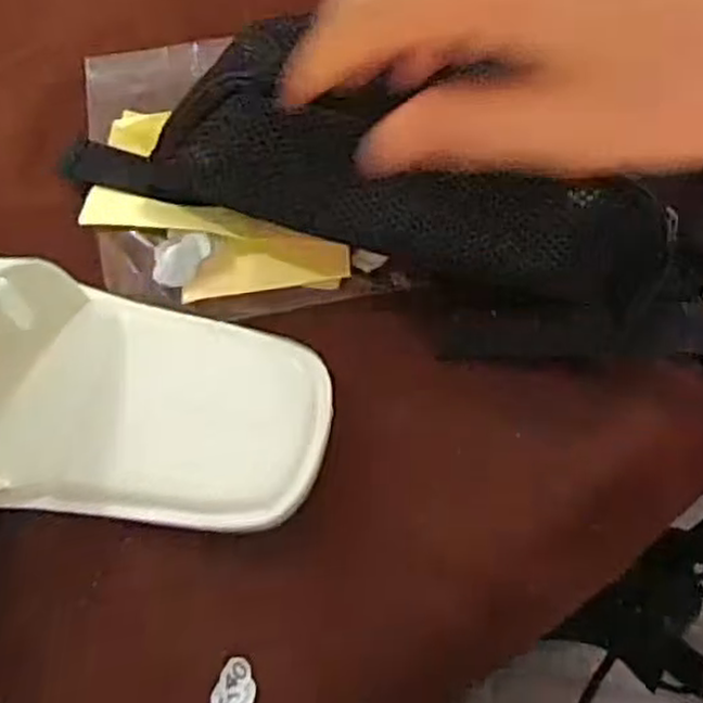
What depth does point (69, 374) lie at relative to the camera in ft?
1.24

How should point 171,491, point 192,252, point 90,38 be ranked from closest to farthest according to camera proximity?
point 171,491, point 192,252, point 90,38

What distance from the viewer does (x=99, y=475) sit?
35.8 cm

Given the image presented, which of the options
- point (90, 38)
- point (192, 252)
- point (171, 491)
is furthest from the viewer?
point (90, 38)

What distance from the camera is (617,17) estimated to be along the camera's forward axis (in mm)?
145

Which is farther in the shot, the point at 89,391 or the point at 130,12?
the point at 130,12

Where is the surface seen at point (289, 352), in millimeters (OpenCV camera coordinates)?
(-28, -1, 369)

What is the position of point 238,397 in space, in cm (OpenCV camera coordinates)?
(-4.9, 1.9, 36.0)

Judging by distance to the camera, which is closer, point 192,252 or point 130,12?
point 192,252

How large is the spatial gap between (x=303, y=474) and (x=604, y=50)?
0.786 feet

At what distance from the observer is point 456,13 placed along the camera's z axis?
0.532 ft

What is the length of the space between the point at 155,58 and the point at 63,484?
23.6 centimetres

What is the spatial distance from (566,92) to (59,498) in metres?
0.29

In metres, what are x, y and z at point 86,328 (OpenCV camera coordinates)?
(-0.124, -0.013, 0.386)

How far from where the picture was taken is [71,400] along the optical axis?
1.224 ft

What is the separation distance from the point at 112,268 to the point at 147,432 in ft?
0.31

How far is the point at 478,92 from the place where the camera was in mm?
182

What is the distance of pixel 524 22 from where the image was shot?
155 mm

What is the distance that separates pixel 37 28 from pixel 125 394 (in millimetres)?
260

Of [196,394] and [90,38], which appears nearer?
[196,394]

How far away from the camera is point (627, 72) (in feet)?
0.49

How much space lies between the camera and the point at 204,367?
370 millimetres

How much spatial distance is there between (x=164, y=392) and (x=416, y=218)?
142 mm
